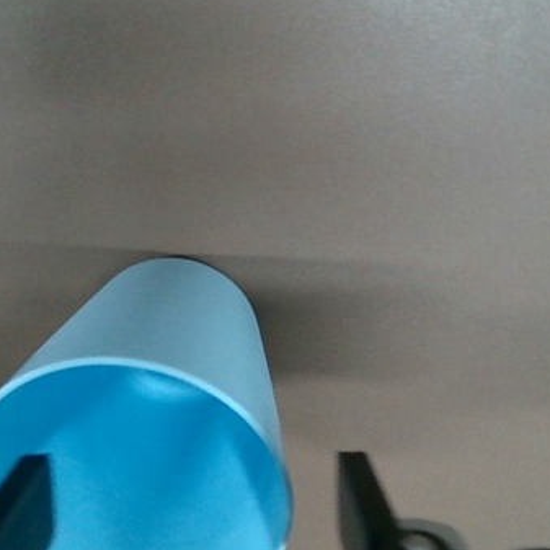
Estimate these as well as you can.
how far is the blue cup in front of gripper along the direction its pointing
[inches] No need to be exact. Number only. 2
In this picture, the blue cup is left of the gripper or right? left
